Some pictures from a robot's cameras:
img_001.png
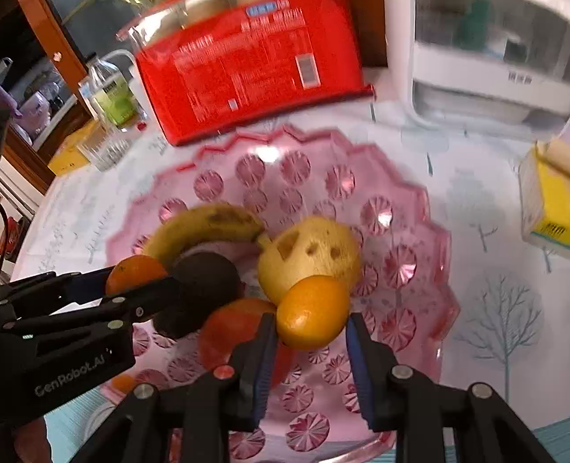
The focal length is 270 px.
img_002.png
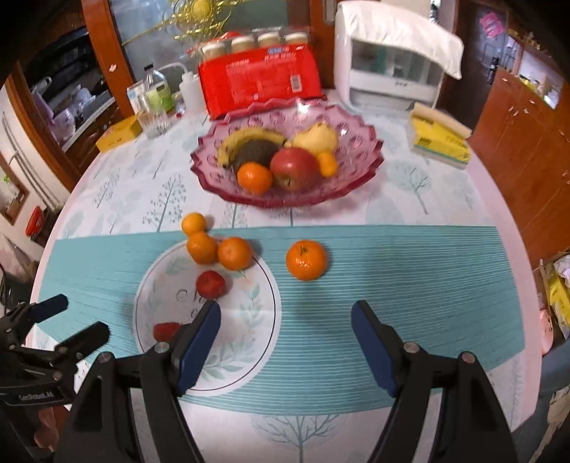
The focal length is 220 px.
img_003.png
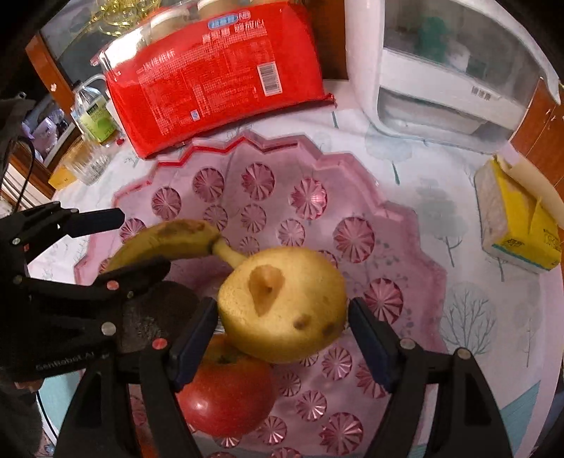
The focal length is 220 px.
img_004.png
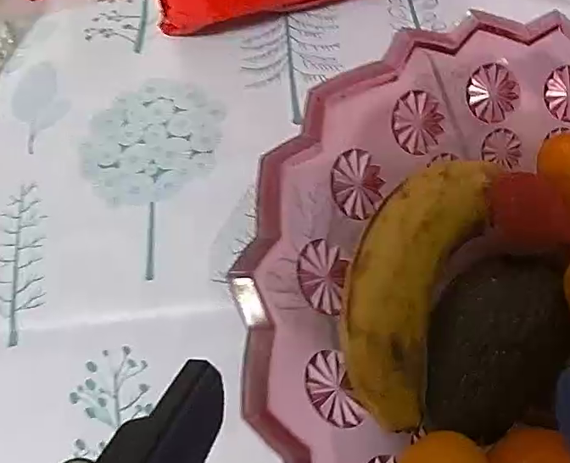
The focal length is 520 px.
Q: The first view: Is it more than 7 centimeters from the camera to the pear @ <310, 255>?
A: Yes
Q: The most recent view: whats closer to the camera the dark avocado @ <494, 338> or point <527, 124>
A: dark avocado @ <494, 338>
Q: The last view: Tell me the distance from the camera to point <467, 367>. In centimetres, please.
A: 16.7
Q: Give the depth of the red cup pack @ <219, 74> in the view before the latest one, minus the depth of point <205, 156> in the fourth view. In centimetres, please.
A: -9.2
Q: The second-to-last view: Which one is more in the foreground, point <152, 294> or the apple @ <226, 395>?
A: apple @ <226, 395>
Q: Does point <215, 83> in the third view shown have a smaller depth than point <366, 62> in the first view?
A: Yes
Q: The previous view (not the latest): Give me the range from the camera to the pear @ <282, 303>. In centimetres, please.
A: 9.9
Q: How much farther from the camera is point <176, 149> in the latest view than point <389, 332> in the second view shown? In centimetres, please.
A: 20.8
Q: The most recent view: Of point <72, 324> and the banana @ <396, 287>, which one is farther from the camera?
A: point <72, 324>
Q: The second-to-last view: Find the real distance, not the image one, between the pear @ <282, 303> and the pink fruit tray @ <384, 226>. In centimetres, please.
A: 7.3
